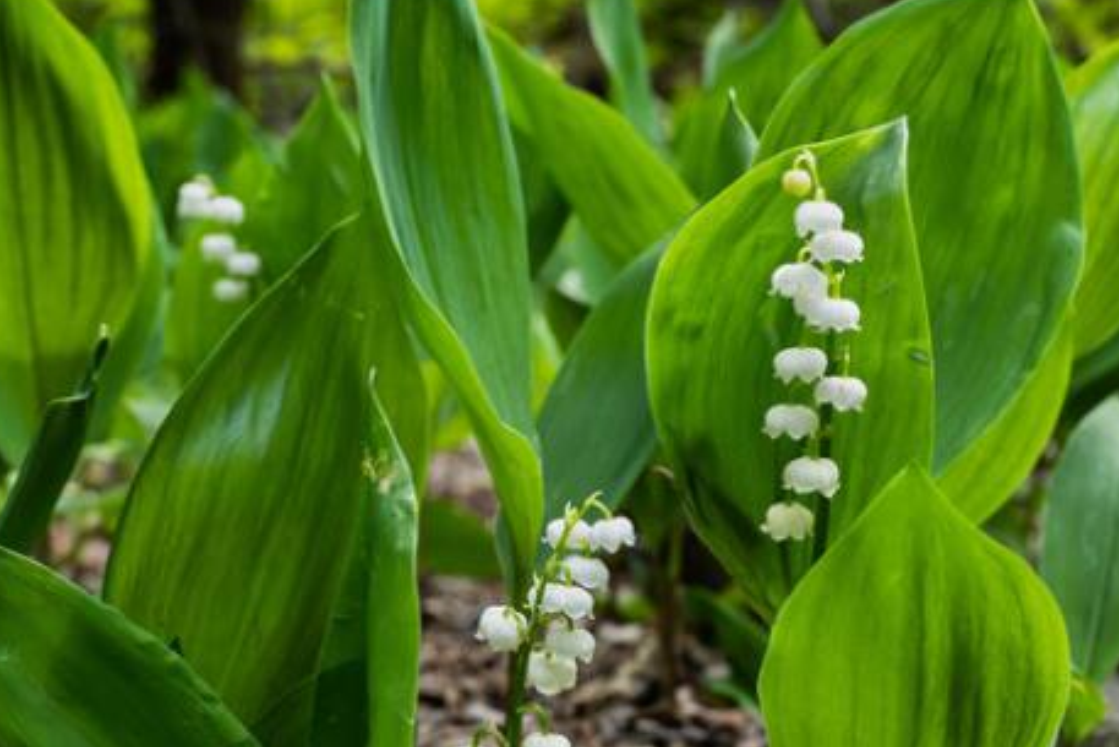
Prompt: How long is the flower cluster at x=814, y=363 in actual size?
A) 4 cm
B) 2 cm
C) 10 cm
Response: C)

